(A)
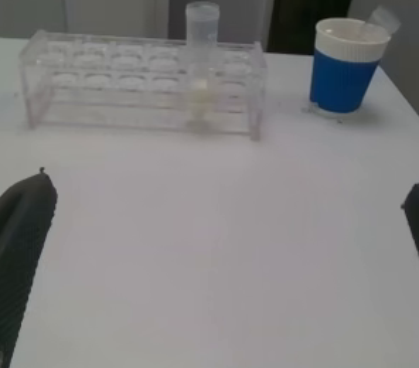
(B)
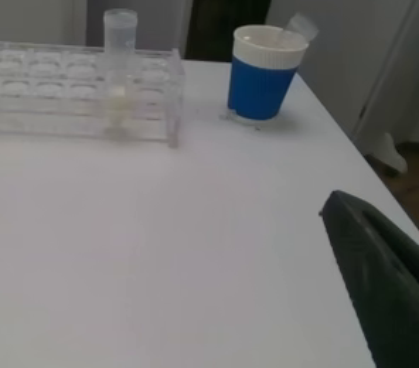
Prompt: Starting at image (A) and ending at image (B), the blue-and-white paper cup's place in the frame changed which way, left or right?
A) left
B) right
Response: A) left

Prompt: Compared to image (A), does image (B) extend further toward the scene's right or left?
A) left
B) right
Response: B) right

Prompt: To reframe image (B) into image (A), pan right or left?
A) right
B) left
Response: B) left

